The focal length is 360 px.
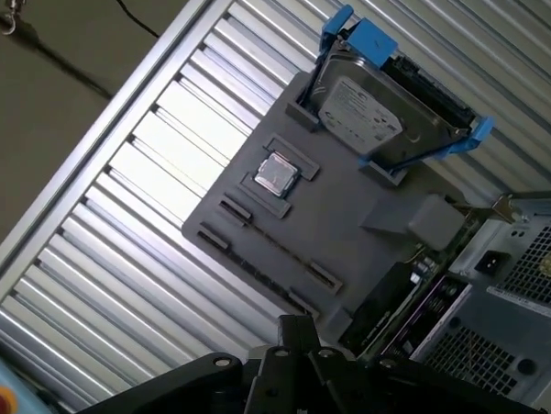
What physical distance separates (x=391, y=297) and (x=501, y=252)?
0.410 feet

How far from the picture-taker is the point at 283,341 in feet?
0.418

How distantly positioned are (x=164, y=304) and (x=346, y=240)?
0.195 metres

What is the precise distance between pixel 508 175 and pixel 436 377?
13.93 inches

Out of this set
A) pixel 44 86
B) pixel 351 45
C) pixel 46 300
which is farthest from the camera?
pixel 44 86

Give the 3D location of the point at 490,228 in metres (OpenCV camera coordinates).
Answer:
(0.220, 0.022, 0.371)

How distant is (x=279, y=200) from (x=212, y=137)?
0.094 m

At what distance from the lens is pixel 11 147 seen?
0.971m

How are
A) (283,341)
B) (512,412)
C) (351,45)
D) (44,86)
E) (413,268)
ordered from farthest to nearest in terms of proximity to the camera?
(44,86)
(413,268)
(351,45)
(283,341)
(512,412)

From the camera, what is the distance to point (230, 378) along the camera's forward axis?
0.101 m

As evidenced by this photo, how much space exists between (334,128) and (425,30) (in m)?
0.152

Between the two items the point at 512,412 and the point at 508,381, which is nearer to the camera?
the point at 512,412

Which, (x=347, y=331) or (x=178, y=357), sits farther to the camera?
(x=178, y=357)

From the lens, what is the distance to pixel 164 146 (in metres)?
0.365

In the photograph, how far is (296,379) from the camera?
9.4cm

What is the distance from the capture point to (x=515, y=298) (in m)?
0.268

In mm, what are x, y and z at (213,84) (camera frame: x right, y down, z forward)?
(-63, -123, 367)

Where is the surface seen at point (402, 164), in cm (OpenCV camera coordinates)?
(10.9, -3.6, 31.1)

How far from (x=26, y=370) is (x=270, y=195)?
0.308 m

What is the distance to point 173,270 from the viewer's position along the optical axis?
1.199 feet

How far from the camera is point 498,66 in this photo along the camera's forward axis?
1.241ft

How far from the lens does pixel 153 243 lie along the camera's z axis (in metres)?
0.365

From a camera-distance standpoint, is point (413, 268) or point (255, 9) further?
point (255, 9)
